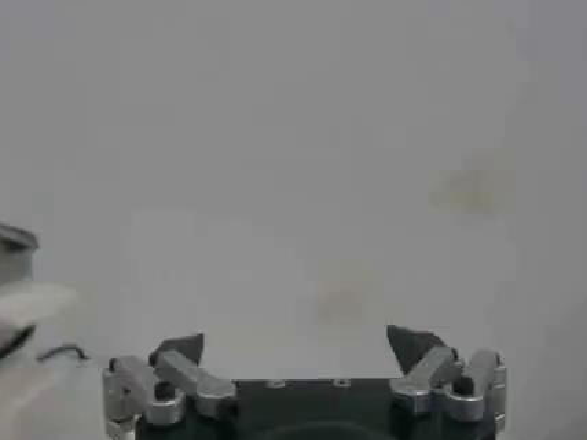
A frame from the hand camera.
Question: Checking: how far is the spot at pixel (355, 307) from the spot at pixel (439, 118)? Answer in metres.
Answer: Between the spot at pixel (355, 307) and the spot at pixel (439, 118), the distance is 0.270 metres.

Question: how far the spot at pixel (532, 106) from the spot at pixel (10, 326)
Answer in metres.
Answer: The distance from the spot at pixel (532, 106) to the spot at pixel (10, 326) is 0.608 metres.

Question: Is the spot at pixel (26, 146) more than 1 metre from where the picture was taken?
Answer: No.

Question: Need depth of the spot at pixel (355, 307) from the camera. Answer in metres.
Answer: The distance between the lens and the spot at pixel (355, 307) is 0.609 metres.

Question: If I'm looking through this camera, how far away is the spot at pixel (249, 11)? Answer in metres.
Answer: The spot at pixel (249, 11) has a depth from the camera of 0.594 metres.

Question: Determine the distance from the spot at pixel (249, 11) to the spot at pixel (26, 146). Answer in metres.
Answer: As the crow flies, the spot at pixel (249, 11) to the spot at pixel (26, 146) is 0.380 metres.

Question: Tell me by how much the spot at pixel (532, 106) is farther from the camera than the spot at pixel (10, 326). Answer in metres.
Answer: The spot at pixel (532, 106) is farther from the camera than the spot at pixel (10, 326) by 0.309 metres.

